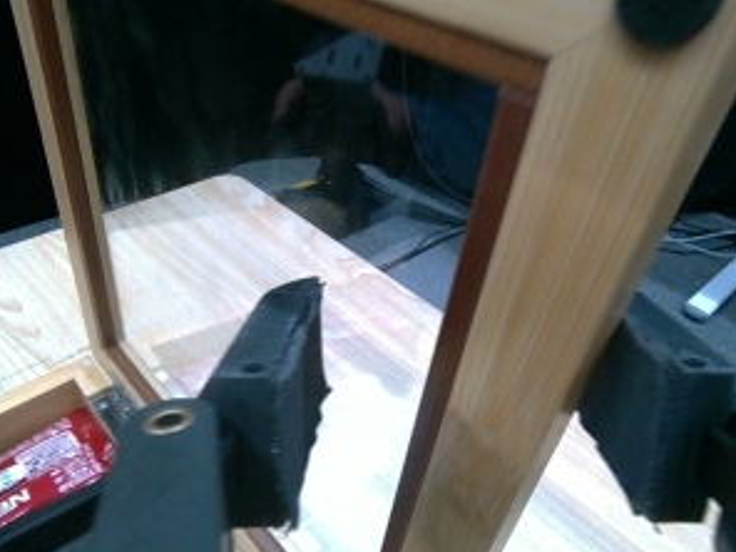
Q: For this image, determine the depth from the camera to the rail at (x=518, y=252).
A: That's 72mm.
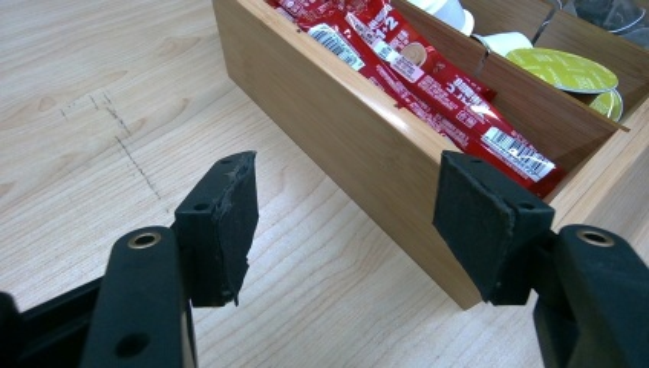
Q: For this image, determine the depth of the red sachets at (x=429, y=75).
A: That's 178mm.
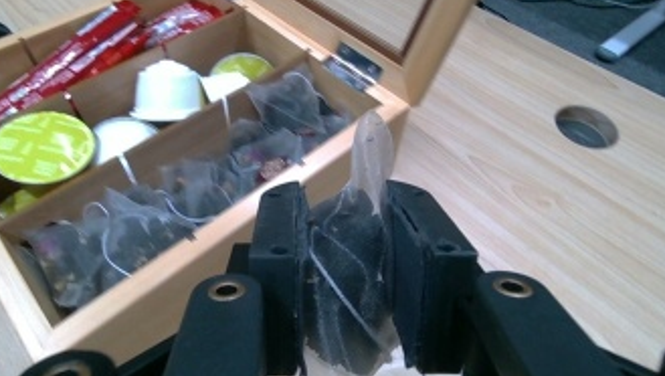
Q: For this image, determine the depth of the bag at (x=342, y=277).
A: That's 87mm.
